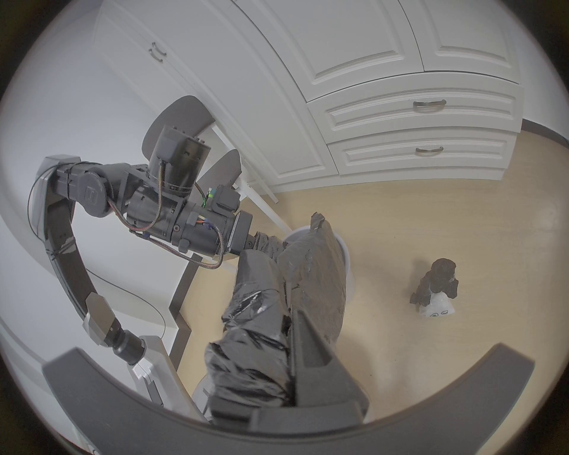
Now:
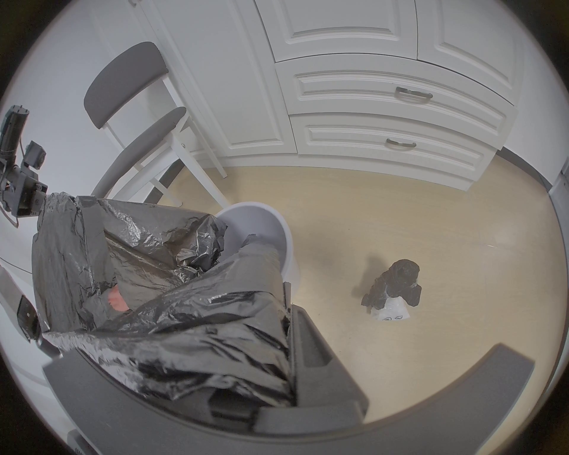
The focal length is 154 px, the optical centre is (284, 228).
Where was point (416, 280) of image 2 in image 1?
[453, 275]
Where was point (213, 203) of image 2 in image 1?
[273, 226]
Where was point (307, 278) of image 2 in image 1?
[361, 284]
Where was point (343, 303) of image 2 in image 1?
[394, 304]
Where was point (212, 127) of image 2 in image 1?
[261, 162]
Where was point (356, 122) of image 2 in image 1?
[386, 140]
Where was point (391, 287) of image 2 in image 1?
[433, 284]
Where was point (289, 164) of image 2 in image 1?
[333, 184]
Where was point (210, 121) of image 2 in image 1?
[258, 157]
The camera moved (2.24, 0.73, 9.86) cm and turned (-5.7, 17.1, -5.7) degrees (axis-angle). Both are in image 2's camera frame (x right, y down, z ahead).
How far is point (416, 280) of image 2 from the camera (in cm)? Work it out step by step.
Same point in image 1: (453, 275)
Lens distortion: too large to triangulate
Depth by eye ≈ 24.3 cm
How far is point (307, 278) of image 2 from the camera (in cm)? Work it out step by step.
Same point in image 1: (361, 284)
Lens distortion: too large to triangulate
Depth by eye ≈ 45.3 cm
